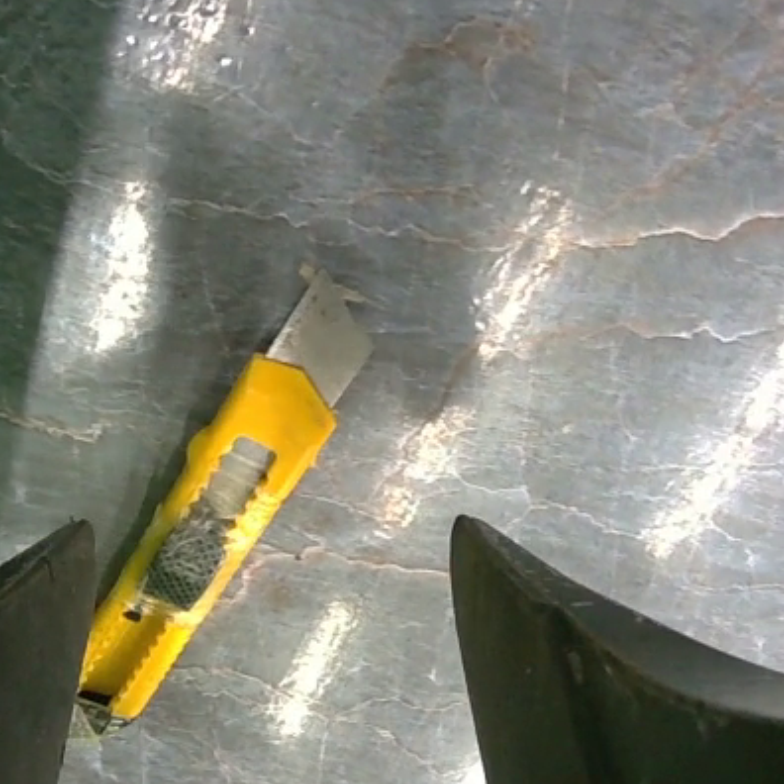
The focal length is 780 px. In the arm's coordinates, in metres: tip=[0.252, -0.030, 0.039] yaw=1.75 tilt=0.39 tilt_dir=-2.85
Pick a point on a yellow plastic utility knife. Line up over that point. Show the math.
Yellow plastic utility knife: at (266, 436)
Going straight down, the gripper lands at: (274, 490)
Error right in the picture ≈ -0.002 m
Error up in the picture ≈ 0.013 m
Picture right, in the arm's axes = (cos(yaw), sin(yaw)) = (cos(1.75), sin(1.75)) = (-0.178, 0.984)
Picture up, in the arm's axes = (-sin(yaw), cos(yaw)) = (-0.984, -0.178)
Move = error right × picture right + error up × picture up = -0.002 × (-0.178, 0.984) + 0.013 × (-0.984, -0.178) = (-0.012, -0.004) m
Goal = tip + move = (0.252, -0.030) + (-0.012, -0.004) = (0.240, -0.034) m
Distance to move = √((-0.012)² + (-0.004)²) = 0.013 m
Lined up to begin with (within 0.02 m)? 0.013 < 0.02, so yes
